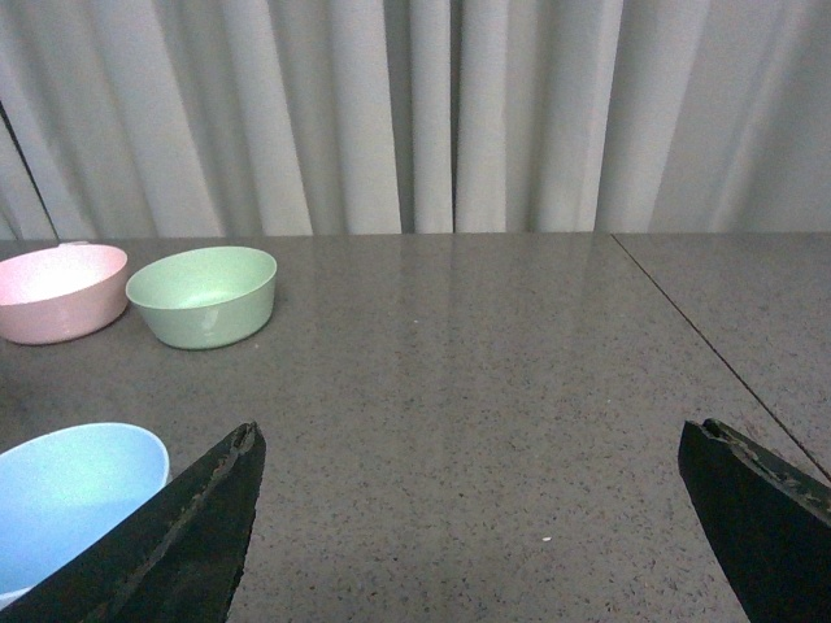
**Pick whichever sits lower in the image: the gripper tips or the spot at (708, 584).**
In the image, the spot at (708, 584) appears lower than the gripper tips.

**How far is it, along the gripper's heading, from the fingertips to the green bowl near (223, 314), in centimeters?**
25.8 centimeters in the pointing direction.

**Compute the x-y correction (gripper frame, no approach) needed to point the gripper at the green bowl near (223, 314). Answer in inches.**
Move the gripper 6.0 inches left and 4.8 inches down.

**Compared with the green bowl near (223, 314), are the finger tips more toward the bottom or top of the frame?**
The finger tips are closer to the bottom edge than the green bowl near (223, 314).

